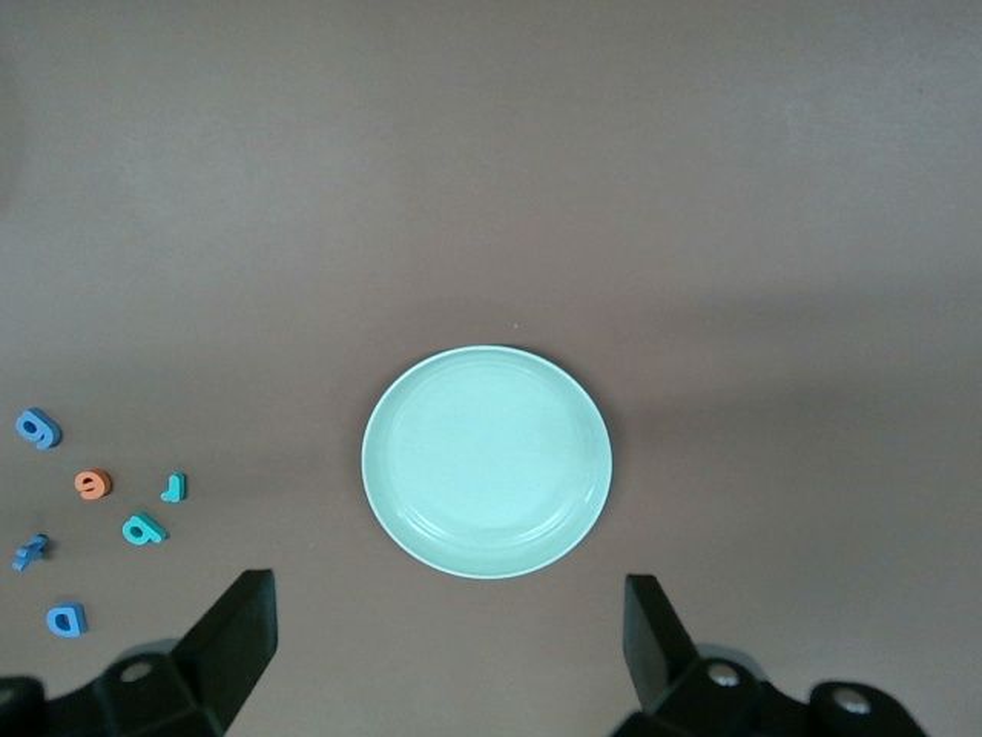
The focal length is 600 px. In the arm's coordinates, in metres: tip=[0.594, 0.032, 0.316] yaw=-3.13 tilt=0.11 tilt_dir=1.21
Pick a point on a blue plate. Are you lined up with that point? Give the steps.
Blue plate: at (485, 452)
Spot straight below the gripper: (492, 360)
Offset right in the picture ≈ -0.007 m
Offset up in the picture ≈ -0.078 m
Picture right, in the arm's axes = (cos(yaw), sin(yaw)) = (cos(-3.13), sin(-3.13)) = (-1.000, -0.012)
Picture up, in the arm's axes = (-sin(yaw), cos(yaw)) = (0.012, -1.000)
Move = offset right × picture right + offset up × picture up = -0.007 × (-1.000, -0.012) + (-0.078) × (0.012, -1.000) = (0.006, 0.078) m
Goal = tip + move = (0.594, 0.032) + (0.006, 0.078) = (0.600, 0.110) m
Distance to move = √(0.006² + 0.078²) = 0.078 m
Lined up (within 0.02 m)? 0.078 ≥ 0.02, so no
